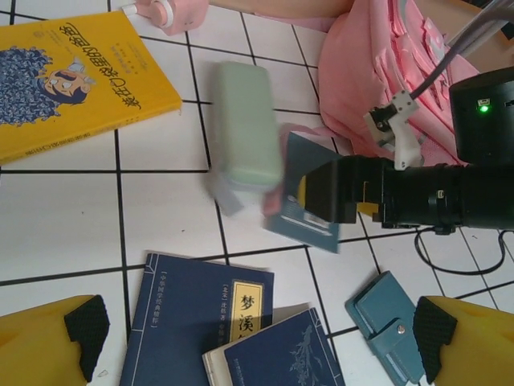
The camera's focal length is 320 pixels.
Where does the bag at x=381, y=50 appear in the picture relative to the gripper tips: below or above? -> above
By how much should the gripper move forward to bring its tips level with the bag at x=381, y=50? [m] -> 0.369
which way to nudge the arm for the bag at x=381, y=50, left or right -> right
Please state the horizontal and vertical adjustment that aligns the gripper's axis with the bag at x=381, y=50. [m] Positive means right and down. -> 0.155, -0.059
